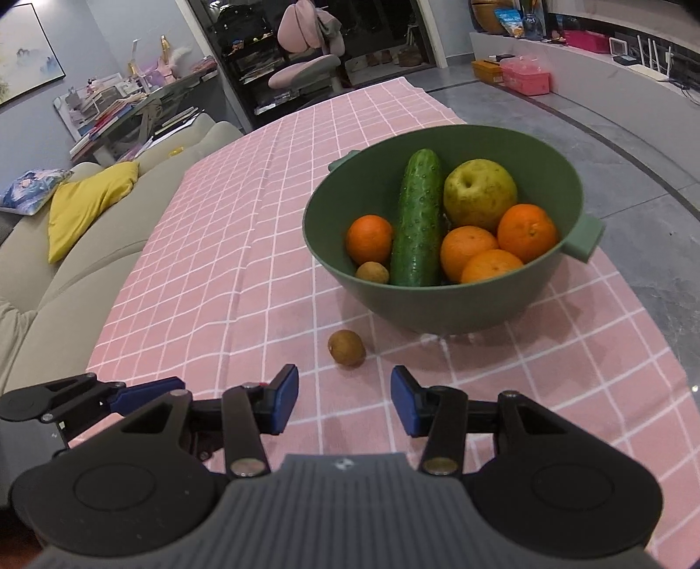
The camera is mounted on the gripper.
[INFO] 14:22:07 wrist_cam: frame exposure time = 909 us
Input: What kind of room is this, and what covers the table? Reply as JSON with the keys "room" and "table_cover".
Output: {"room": "living room", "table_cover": "pink cloth with a white grid pattern"}
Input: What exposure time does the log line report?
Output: 909 us
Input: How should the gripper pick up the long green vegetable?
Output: Grip it gently across its narrow middle and lift it straight up so it clears the fruit around it.
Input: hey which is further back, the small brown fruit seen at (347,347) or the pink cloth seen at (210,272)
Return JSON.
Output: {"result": "pink cloth"}
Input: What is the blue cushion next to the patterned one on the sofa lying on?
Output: The cushion is yellow, and it's on the sofa.
